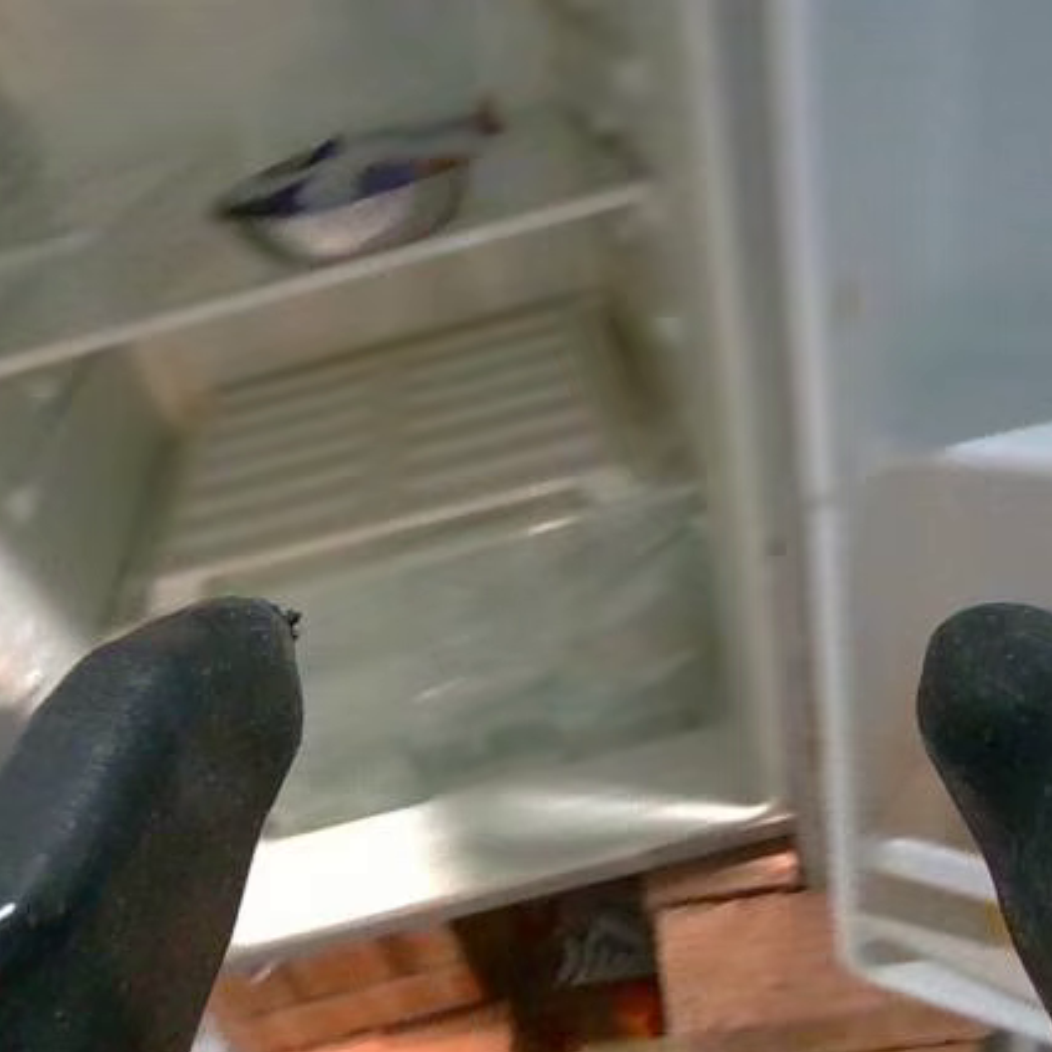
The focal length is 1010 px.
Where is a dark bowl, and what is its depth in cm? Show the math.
Position in the image: (346, 199)
Edge pixels: (229, 223), (471, 170)
Size in pixels = √((471 − 229)² + (223 − 170)²) = 248 px
Real size ≈ 12.6 cm
Depth = focal length × real size / size in pixels = 1010 × 12.6 / 248 = 51.3 cm
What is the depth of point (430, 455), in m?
0.657
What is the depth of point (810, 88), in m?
0.268
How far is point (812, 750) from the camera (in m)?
0.576
